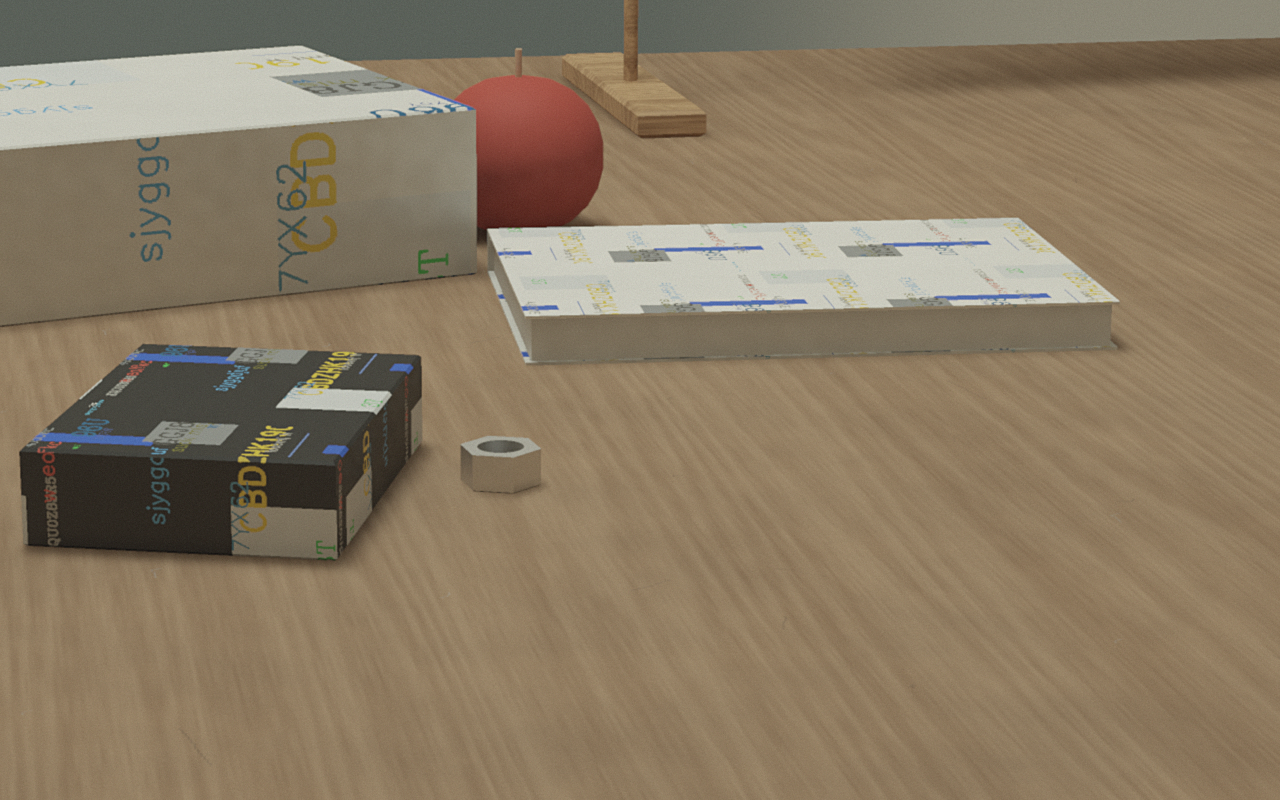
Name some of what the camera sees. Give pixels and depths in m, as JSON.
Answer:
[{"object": "box", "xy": [224, 452], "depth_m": 0.792}]

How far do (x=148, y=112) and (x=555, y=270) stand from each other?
0.152m

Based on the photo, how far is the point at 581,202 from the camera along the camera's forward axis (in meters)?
1.150

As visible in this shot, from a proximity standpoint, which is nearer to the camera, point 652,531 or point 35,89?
point 652,531

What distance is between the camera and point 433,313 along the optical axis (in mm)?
1045

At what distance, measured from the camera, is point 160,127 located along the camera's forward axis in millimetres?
1043

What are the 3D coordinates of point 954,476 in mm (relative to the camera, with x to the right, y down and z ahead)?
(86, 21, 868)

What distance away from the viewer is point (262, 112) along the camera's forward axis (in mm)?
1072

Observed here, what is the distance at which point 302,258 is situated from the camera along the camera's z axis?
3.499 ft

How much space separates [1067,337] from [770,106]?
44.9cm

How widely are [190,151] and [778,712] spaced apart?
0.416m

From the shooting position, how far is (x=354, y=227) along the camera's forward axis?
3.520 feet

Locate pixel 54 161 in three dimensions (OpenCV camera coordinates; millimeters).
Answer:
(-187, -76, 1017)

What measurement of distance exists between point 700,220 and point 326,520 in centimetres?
42.6

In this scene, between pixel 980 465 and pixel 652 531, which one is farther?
pixel 980 465

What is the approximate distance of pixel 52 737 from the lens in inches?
26.54

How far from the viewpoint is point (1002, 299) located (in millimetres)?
1002

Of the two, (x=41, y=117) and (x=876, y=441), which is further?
(x=41, y=117)
